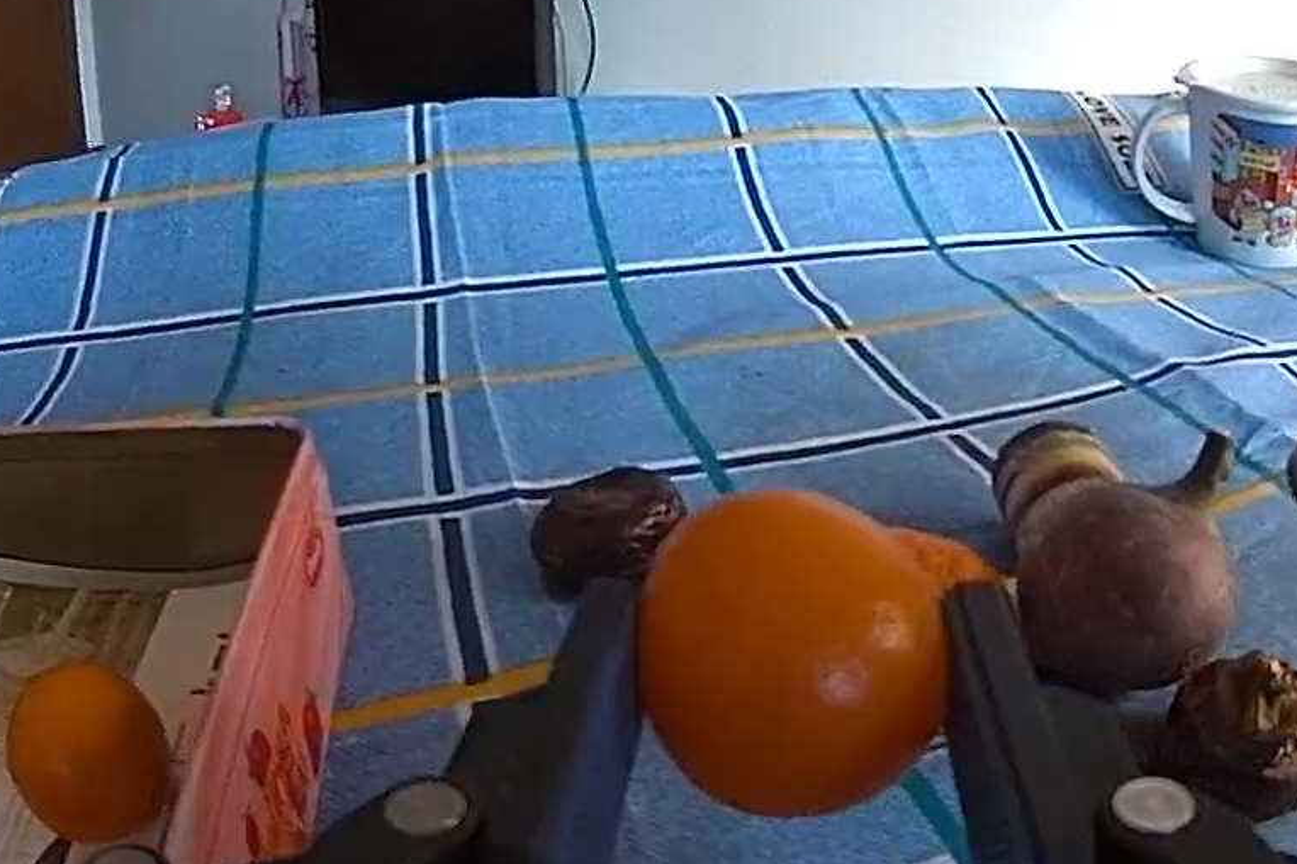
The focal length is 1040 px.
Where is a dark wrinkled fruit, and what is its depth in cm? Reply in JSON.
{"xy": [606, 523], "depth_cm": 23.8}
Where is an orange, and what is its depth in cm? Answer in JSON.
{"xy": [795, 661], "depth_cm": 10.2}
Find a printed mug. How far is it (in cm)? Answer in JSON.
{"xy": [1265, 124], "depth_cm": 46.7}
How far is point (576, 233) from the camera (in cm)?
44.9
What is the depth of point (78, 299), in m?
0.368
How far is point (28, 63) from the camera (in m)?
3.290
